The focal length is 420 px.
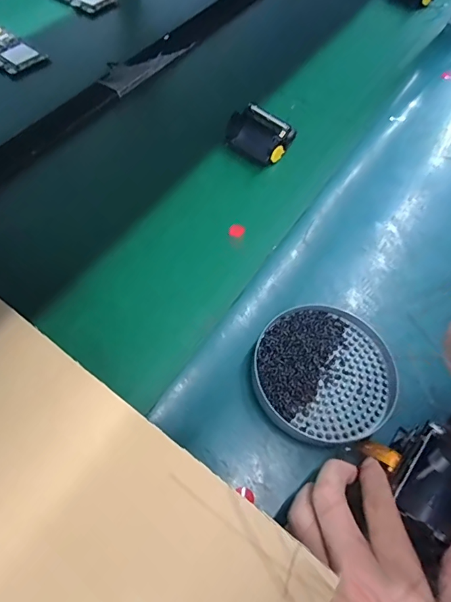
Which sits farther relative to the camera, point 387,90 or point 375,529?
point 387,90

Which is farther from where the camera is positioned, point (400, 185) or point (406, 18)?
point (406, 18)

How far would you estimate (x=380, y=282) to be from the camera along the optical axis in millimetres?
418

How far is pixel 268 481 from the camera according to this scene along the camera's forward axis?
31.7cm

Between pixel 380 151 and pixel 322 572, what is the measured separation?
0.44 meters

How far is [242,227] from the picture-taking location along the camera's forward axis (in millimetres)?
450

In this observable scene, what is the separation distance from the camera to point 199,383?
13.56 inches

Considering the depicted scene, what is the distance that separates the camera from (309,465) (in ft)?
1.07

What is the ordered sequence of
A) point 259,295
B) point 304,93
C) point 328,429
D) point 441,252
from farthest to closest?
point 304,93, point 441,252, point 259,295, point 328,429

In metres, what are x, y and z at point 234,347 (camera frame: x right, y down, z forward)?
(0.007, 0.040, 0.361)

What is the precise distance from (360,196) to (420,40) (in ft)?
1.16

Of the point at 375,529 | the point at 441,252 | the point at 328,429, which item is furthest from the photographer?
the point at 441,252

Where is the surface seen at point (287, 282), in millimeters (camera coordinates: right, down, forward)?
(58, -18, 402)

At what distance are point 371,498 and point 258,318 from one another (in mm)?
160

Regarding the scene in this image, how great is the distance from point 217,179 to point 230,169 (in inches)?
0.95

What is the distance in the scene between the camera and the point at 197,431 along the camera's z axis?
324 mm

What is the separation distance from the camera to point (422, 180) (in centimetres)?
49.6

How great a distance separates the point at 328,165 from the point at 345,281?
0.554ft

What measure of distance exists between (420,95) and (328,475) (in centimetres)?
53.7

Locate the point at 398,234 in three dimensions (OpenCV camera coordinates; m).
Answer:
(0.180, -0.070, 0.448)

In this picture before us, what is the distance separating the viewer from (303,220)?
448mm

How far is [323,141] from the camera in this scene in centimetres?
52.2

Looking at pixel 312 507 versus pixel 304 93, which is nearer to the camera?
pixel 312 507
